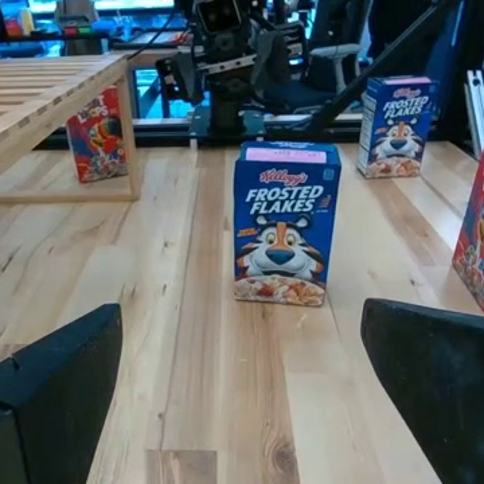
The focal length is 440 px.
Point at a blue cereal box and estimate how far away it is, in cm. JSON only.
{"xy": [287, 172], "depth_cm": 31.4}
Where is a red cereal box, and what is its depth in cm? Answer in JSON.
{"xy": [96, 140], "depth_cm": 60.2}
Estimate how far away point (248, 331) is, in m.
0.345
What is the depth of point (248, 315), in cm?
36.2
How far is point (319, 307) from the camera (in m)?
0.367
